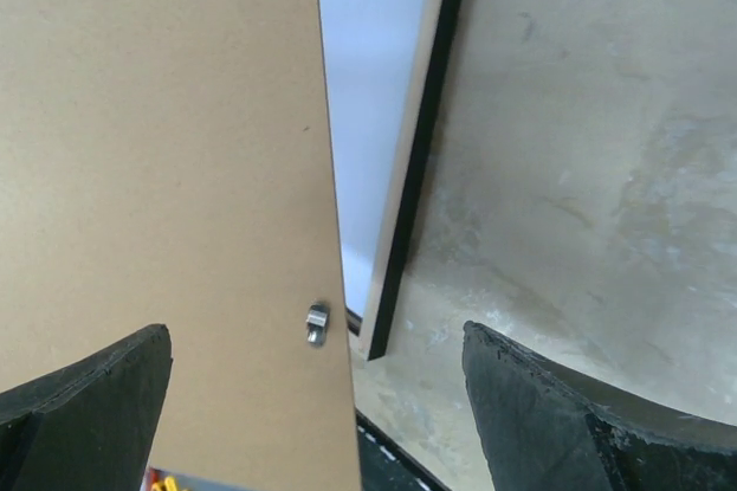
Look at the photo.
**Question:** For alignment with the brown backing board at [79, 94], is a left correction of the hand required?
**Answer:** yes

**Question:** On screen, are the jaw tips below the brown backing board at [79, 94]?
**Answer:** yes

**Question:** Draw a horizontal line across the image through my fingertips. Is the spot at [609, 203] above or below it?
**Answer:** above

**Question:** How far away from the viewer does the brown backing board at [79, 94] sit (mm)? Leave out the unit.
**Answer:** 206

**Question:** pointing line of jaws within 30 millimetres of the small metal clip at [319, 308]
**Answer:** no

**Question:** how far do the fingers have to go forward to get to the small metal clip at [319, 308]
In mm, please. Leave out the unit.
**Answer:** 39

